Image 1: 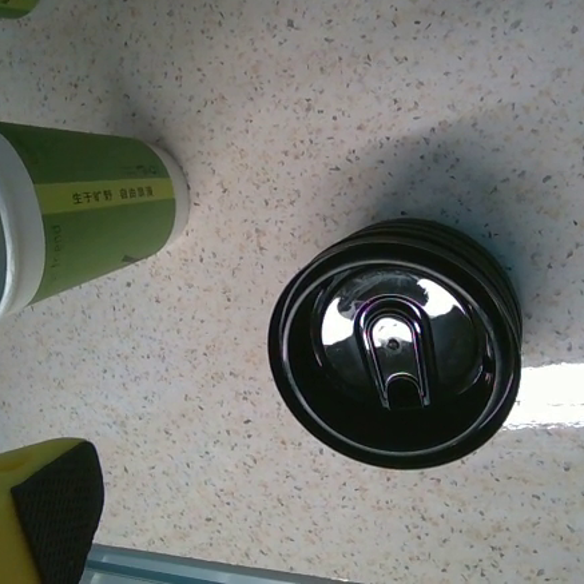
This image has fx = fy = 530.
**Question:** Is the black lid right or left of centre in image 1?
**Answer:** Right

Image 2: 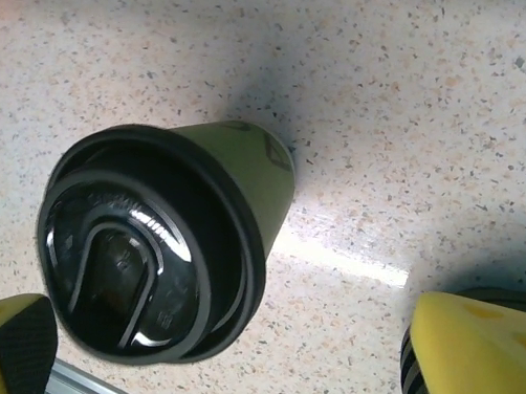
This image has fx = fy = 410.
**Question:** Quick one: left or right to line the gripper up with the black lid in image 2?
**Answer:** Left

